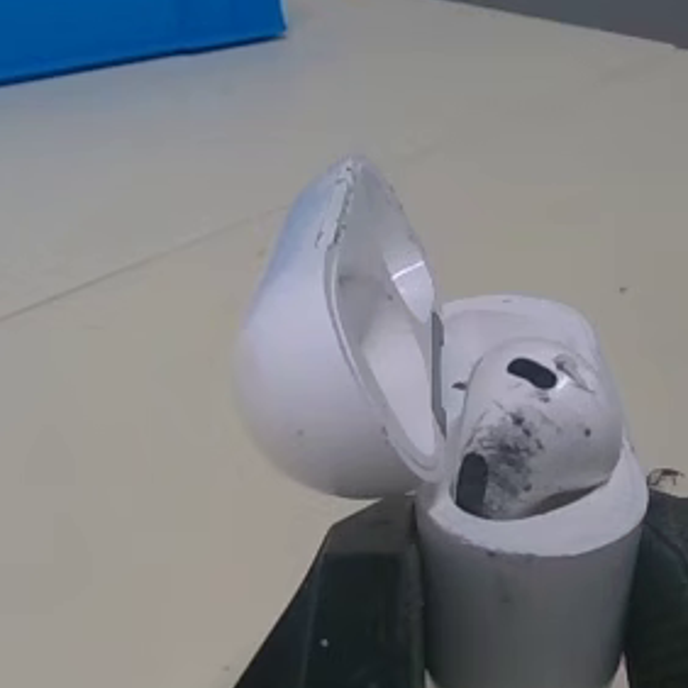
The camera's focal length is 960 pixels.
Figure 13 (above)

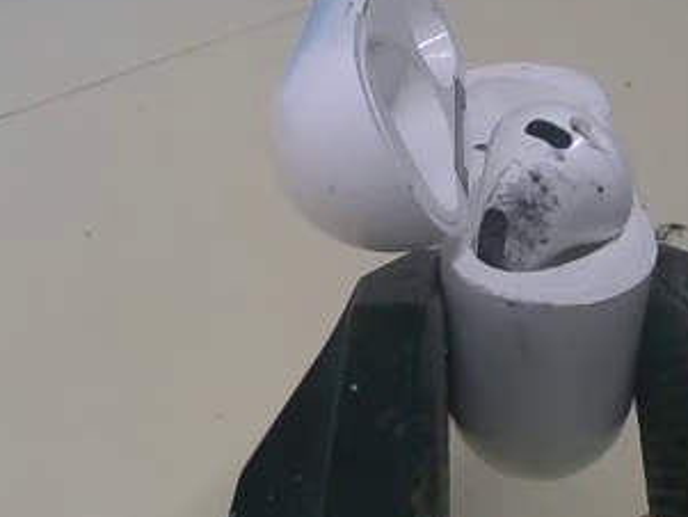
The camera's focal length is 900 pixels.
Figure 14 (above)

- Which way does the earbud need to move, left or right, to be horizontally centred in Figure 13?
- left
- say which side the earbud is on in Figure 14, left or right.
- right
